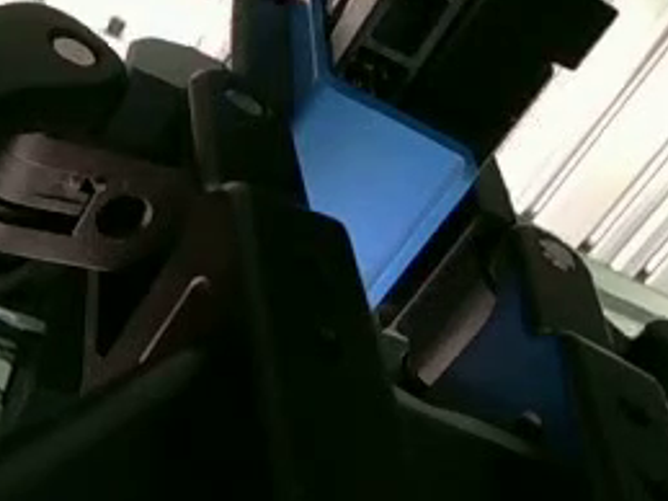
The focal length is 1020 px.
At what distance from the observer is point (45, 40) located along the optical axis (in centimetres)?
10.6

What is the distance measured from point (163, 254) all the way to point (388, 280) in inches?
1.60

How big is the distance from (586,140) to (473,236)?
410mm

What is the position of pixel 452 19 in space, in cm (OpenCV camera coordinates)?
(1.5, -3.0, 13.0)

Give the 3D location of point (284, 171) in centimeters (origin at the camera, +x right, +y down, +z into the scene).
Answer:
(-0.5, -0.9, 11.1)

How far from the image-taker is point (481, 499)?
0.090 m

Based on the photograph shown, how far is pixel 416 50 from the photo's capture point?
133 mm

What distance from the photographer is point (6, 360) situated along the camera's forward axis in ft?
4.756

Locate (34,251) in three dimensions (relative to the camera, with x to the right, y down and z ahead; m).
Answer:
(-0.032, 0.000, 0.107)

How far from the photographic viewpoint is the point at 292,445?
7.6 cm

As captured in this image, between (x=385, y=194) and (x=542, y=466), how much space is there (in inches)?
1.98

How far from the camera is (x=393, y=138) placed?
0.134 m

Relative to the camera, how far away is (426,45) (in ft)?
0.434

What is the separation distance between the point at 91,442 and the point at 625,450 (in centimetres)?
5.0

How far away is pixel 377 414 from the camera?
83 millimetres

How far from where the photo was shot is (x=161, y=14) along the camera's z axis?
0.478m

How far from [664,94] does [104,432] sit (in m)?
0.484
